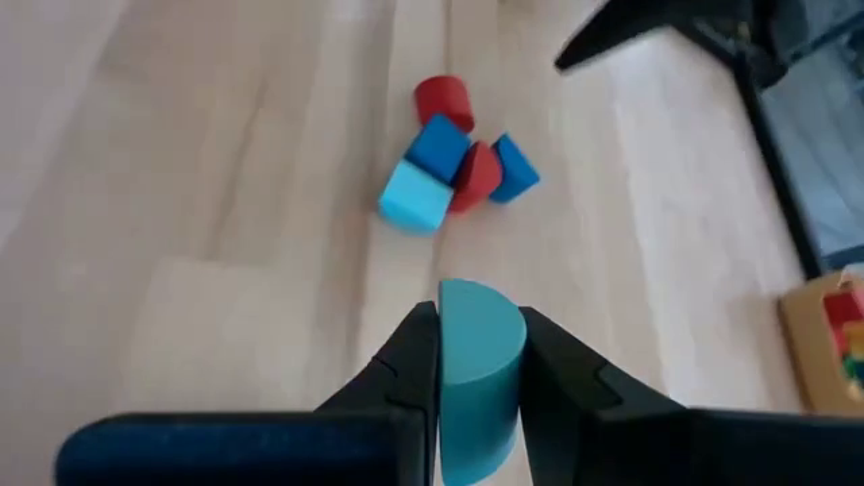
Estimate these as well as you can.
The direct distance between the red block near (x=442, y=92) and the cyan half-round block near (x=483, y=331) works out to 22.8 cm.
In reality, the blue block near (x=439, y=147) is 2.9 cm wide.
Relative to the camera, the blue block near (x=439, y=147) sits at a depth of 26.1 cm.
Comparing how far the cyan half-round block near (x=483, y=331) and the red block near (x=442, y=92) are from the camera, the farther is the red block.
